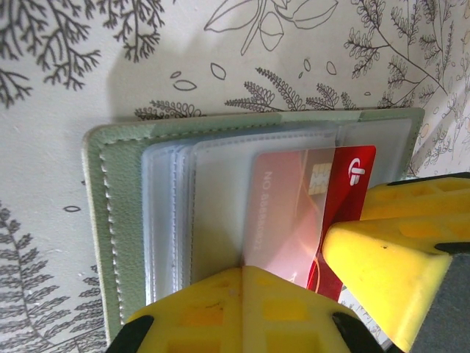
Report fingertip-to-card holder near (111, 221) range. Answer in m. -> 0.047 m
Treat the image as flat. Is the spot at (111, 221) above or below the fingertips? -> above
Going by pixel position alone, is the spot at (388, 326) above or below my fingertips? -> below
